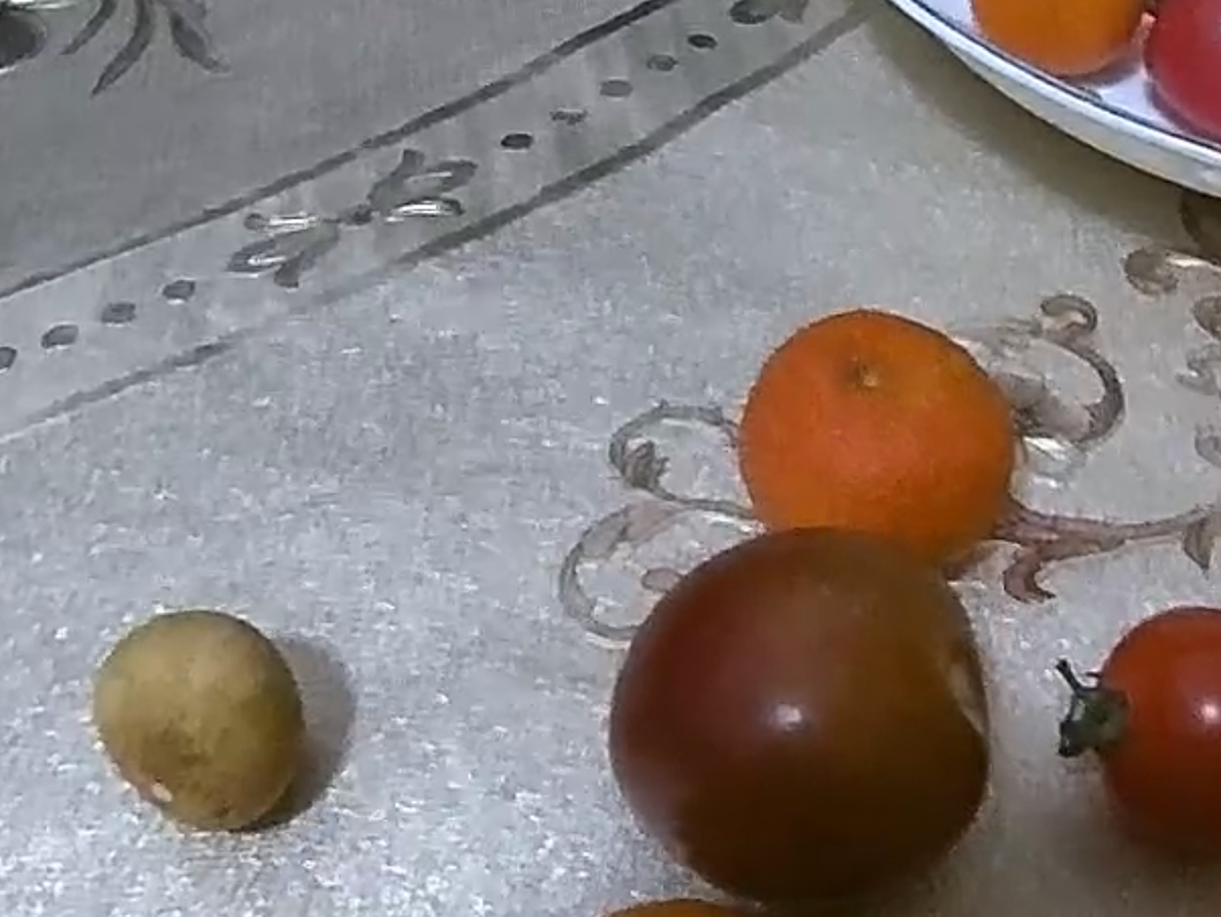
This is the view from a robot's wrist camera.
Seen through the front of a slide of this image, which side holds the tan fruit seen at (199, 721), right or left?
left
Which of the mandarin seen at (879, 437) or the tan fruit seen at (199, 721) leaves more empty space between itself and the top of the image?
the tan fruit
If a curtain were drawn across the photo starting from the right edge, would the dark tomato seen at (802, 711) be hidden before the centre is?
yes
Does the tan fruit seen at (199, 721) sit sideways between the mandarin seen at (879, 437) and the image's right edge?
no
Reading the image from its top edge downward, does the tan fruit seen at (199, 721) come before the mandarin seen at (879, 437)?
no
